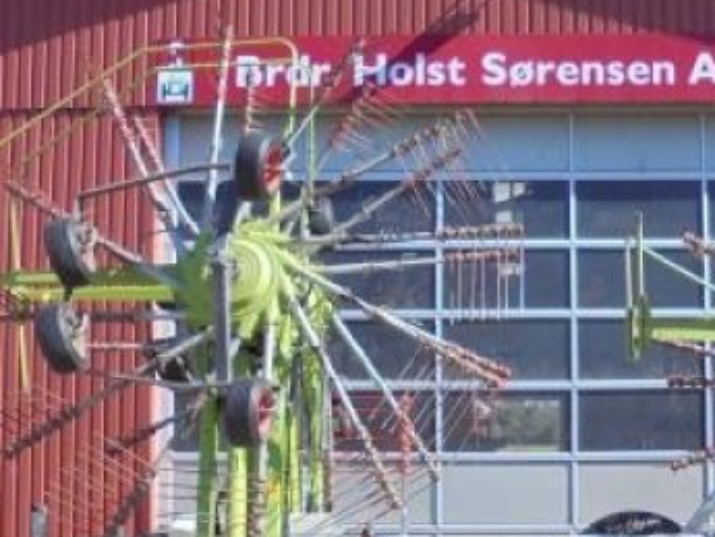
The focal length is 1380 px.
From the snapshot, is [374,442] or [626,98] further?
[626,98]

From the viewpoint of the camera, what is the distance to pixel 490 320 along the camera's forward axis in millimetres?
12962

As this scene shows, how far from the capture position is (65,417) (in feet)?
30.7

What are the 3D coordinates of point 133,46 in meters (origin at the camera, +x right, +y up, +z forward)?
(-2.13, 2.13, 13.82)

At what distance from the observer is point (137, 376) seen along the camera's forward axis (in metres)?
8.34

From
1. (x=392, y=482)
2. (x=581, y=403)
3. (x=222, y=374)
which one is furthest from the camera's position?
(x=581, y=403)

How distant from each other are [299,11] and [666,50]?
3.54 m

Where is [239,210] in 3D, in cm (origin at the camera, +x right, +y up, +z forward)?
(-69, 34, 831)

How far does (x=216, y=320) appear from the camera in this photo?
26.1 feet

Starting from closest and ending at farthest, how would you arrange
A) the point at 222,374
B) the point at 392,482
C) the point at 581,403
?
the point at 222,374, the point at 392,482, the point at 581,403

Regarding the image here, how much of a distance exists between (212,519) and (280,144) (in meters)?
2.23

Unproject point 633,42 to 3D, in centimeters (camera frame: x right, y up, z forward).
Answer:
(262, 215, 1304)

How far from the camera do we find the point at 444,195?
42.4 ft

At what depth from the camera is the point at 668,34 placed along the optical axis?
1303cm

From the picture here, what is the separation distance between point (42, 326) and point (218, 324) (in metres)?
0.94

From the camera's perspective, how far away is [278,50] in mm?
13511

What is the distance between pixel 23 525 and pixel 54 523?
10.7 inches

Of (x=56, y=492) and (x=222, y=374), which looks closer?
(x=222, y=374)

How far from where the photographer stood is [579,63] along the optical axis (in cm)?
1305

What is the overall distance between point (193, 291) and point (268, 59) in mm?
5576

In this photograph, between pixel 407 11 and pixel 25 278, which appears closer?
pixel 25 278

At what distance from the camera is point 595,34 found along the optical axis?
13.1 meters

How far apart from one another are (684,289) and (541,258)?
4.58ft
